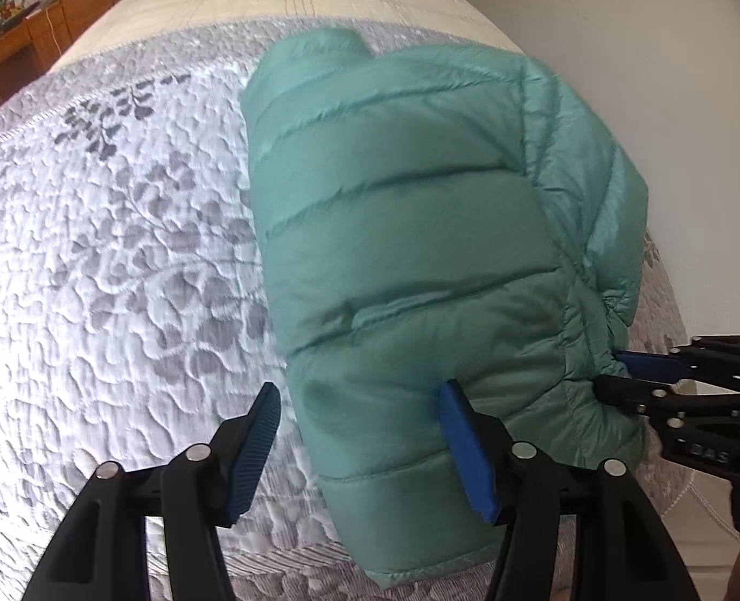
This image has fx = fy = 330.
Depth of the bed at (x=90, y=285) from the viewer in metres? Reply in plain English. It's roughly 0.184 m from the lens.
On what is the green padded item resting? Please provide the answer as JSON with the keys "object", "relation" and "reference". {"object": "green padded item", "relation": "on", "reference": "bed"}
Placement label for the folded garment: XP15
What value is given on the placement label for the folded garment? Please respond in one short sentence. The placement label gives the value XP15.
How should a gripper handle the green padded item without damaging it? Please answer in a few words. Grip the fabric gently, without pulling.
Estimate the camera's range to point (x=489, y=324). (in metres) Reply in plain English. About 0.115 m.
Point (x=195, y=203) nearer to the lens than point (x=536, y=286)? No
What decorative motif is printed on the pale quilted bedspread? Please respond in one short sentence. The bedspread bears a grey motif of leafy branches.
